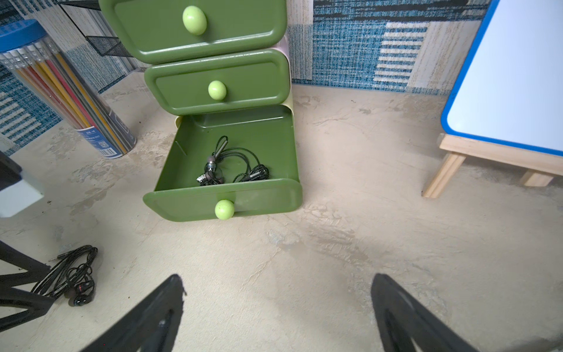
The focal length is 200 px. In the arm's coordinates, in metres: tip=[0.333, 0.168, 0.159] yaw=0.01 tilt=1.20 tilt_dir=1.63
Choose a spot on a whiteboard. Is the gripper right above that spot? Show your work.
Whiteboard: pixel (505, 101)
Where the gripper would land: (295, 330)
Error right in the picture ≈ 0.215 m
Error up in the picture ≈ 0.151 m
Picture right, in the arm's axes = (cos(yaw), sin(yaw)) = (cos(0.01), sin(0.01)) = (1.000, 0.010)
Picture up, in the arm's axes = (-sin(yaw), cos(yaw)) = (-0.010, 1.000)
Move = error right × picture right + error up × picture up = 0.215 × (1.000, 0.010) + 0.151 × (-0.010, 1.000) = (0.213, 0.153) m
New position = tip + move = (0.333, 0.168) + (0.213, 0.153) = (0.546, 0.321) m
Length of the move = √(0.213² + 0.153²) = 0.262 m
Lined up (within 0.02 m)? 0.262 ≥ 0.02, so no
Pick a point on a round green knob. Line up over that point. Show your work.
Round green knob: pixel (194, 18)
Where the gripper would land: (295, 330)
Error right in the picture ≈ -0.086 m
Error up in the picture ≈ 0.228 m
Picture right, in the arm's axes = (cos(yaw), sin(yaw)) = (cos(0.01), sin(0.01)) = (1.000, 0.010)
Picture up, in the arm's axes = (-sin(yaw), cos(yaw)) = (-0.010, 1.000)
Move = error right × picture right + error up × picture up = -0.086 × (1.000, 0.010) + 0.228 × (-0.010, 1.000) = (-0.088, 0.227) m
New position = tip + move = (0.333, 0.168) + (-0.088, 0.227) = (0.245, 0.395) m
Length of the move = √((-0.088)² + 0.227²) = 0.243 m
Lined up to begin with (within 0.02 m)? 0.243 ≥ 0.02, so no
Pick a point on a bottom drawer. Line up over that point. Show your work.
Bottom drawer: pixel (259, 130)
Where the gripper would land: (295, 330)
Error right in the picture ≈ -0.057 m
Error up in the picture ≈ 0.297 m
Picture right, in the arm's axes = (cos(yaw), sin(yaw)) = (cos(0.01), sin(0.01)) = (1.000, 0.010)
Picture up, in the arm's axes = (-sin(yaw), cos(yaw)) = (-0.010, 1.000)
Move = error right × picture right + error up × picture up = -0.057 × (1.000, 0.010) + 0.297 × (-0.010, 1.000) = (-0.060, 0.296) m
New position = tip + move = (0.333, 0.168) + (-0.060, 0.296) = (0.273, 0.464) m
Length of the move = √((-0.060)² + 0.296²) = 0.302 m
Lined up to begin with (within 0.02 m)? 0.302 ≥ 0.02, so no
